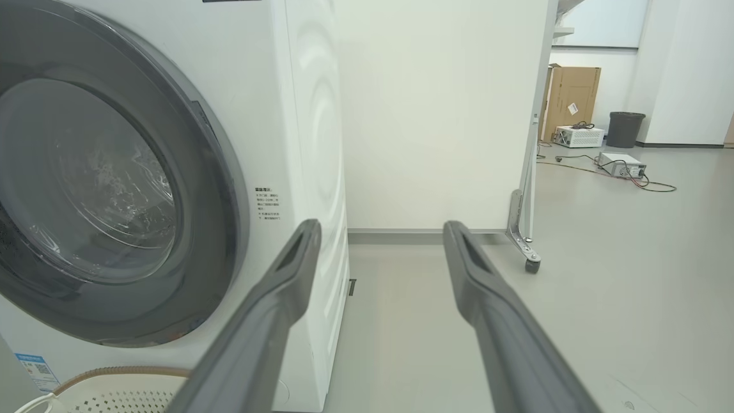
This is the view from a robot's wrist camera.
deeper of the point at (572, 194) and the point at (158, 394) = point at (572, 194)
deeper of the point at (483, 149) and the point at (640, 142) = point at (640, 142)
deeper of the point at (616, 347) and the point at (538, 230) = point at (538, 230)
distance camera to the point at (547, 163) (m) = 2.14
the point at (483, 149) to the point at (572, 194) dist (m) = 0.91
